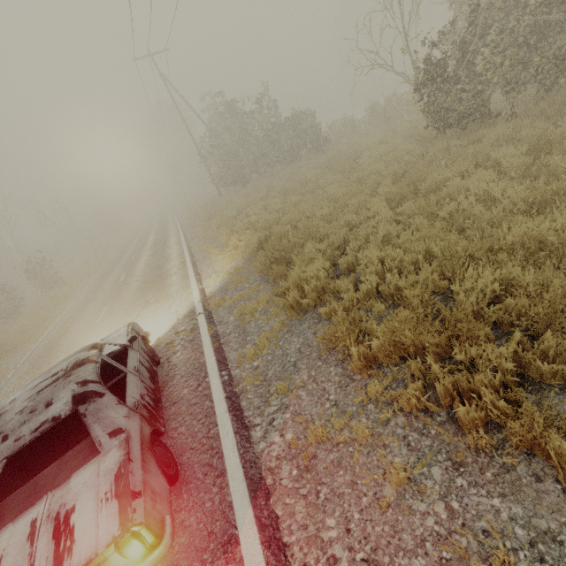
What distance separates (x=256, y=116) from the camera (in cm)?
1998

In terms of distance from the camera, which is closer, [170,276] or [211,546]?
[211,546]

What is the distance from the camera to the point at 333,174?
12.7 m

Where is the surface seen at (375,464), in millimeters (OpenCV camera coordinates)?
(857, 1686, 2625)

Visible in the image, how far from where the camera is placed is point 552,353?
2451 millimetres

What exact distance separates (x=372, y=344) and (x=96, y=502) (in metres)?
2.97

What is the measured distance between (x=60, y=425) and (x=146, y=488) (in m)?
1.97

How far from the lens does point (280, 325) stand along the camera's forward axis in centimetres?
508

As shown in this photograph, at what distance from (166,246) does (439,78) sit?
15287 millimetres

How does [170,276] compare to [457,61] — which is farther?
[170,276]

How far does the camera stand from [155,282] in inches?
434

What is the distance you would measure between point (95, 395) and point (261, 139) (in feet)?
72.3

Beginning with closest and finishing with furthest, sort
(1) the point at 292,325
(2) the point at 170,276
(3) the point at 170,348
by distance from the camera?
(1) the point at 292,325
(3) the point at 170,348
(2) the point at 170,276

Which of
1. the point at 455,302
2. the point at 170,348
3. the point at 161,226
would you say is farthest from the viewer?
the point at 161,226

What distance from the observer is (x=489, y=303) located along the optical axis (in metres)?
3.59

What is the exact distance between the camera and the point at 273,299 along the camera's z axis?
595 centimetres

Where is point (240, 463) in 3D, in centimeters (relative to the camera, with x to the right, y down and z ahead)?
(-47, 198, 309)

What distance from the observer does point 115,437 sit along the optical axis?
2689mm

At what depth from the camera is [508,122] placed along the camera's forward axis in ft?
26.9

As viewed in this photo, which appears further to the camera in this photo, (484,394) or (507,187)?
(507,187)

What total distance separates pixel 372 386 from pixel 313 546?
1489 millimetres

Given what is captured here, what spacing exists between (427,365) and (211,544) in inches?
108

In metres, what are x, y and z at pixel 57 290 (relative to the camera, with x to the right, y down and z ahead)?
(-17.93, 0.60, 22.45)
